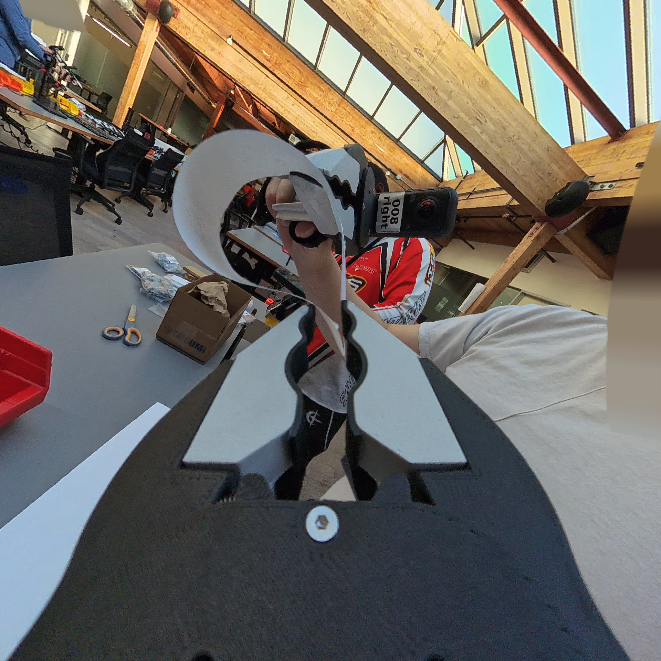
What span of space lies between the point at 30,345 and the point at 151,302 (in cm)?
65.3

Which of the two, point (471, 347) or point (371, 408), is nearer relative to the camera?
point (371, 408)

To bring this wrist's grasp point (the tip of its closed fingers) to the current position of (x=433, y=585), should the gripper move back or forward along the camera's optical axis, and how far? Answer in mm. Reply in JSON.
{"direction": "back", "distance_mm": 110}

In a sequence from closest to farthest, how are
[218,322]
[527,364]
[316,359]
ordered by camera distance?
1. [527,364]
2. [218,322]
3. [316,359]

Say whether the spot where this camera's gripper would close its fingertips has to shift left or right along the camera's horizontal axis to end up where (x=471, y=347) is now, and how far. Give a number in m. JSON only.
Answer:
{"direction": "right", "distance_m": 0.196}

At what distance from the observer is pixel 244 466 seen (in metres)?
0.064

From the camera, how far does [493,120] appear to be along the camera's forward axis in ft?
9.612

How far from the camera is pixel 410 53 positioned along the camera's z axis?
2.683m

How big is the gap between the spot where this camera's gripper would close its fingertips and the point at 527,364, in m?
0.269

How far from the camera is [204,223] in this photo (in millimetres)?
146

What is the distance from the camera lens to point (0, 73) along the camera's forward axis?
225.7 cm

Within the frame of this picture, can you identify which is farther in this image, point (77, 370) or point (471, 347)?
point (77, 370)

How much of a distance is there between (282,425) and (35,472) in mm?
455

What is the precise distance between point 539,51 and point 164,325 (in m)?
4.351

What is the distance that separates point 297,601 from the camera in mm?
42

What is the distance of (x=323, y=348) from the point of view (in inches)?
38.70

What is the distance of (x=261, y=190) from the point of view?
0.973ft

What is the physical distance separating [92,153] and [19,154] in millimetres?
2955

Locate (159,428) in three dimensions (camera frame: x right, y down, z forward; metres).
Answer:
(-0.045, 0.026, 0.072)

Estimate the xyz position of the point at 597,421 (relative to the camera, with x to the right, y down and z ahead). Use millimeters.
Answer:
(221, 75, 229)

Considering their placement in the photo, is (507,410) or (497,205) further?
(497,205)

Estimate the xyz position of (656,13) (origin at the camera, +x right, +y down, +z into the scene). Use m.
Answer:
(3.161, -3.068, 2.688)

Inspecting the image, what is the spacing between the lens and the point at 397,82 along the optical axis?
112.20 inches

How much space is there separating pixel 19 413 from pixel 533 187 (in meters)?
4.319

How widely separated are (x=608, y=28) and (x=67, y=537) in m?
5.628

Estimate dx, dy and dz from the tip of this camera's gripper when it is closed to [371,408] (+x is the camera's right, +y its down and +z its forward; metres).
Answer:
(0.012, 0.036, -0.076)

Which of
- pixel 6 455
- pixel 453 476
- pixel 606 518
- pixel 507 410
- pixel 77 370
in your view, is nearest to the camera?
pixel 453 476
